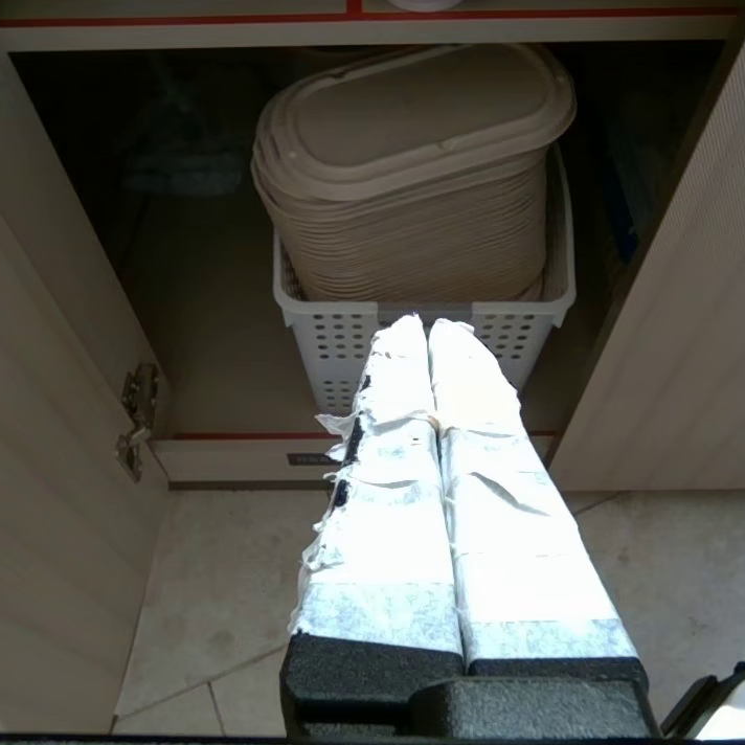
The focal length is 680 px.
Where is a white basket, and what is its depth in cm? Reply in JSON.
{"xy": [333, 325], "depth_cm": 59.1}
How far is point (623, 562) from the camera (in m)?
0.726
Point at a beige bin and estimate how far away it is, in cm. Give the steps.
Position in the image: (407, 137)
Edge pixels: (253, 173), (545, 173)
Apparent size = 545 - 253 = 292 px
True size ≈ 23.1 cm
Depth = focal length · true size / apparent size = 680 · 23.1 / 292 = 53.8 cm
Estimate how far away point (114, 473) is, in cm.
58.8
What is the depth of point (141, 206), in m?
0.931
